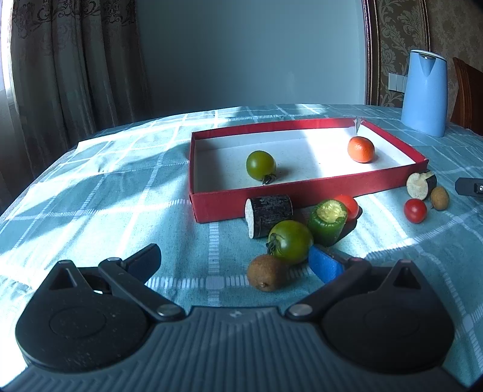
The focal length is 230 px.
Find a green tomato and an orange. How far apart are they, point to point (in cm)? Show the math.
Green tomato: at (260, 163), depth ≈ 25.1 cm
Orange: at (361, 147), depth ≈ 28.1 cm
Gap across the image ≈ 15.4 cm
Depth gap = 28.1 − 25.1 = 3.0 cm
Total distance = √(gap across the image² + depth gap²) = √(15.4² + 3.0²) = 15.7 cm
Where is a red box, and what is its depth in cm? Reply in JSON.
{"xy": [220, 192], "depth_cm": 19.5}
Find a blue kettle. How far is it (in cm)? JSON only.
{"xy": [420, 118], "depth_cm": 42.9}
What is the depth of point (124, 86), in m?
1.011
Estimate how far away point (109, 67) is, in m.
0.899
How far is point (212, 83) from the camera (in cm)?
111.7
